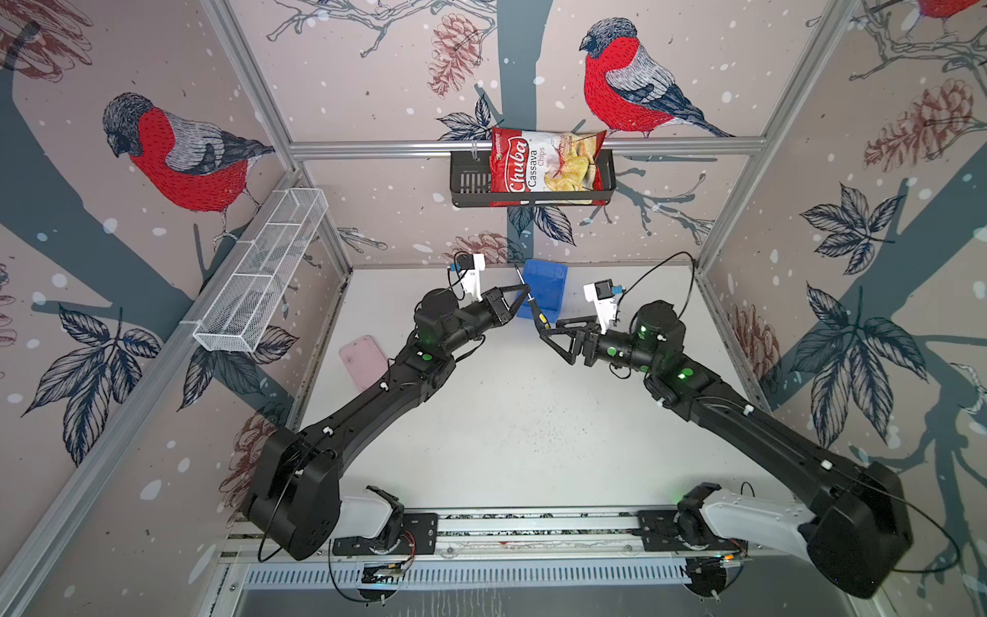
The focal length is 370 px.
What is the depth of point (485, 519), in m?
0.777
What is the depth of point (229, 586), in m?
0.697
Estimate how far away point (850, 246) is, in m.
0.722
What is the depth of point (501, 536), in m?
0.758
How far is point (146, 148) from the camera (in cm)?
60.4
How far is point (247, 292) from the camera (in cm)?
75.4
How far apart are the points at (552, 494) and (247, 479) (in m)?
0.662
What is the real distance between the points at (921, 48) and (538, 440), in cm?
97.5
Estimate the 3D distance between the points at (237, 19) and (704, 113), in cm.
103.9
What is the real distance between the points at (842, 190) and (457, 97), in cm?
83.2
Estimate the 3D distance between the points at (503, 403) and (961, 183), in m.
0.880
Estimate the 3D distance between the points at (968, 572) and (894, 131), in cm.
70.0
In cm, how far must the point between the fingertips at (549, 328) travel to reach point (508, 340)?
9.0
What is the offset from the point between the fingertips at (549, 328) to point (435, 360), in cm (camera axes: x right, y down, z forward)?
-20.0, 4.4, -10.5
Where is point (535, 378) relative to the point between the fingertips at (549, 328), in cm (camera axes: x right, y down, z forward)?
-0.7, 15.2, 25.4
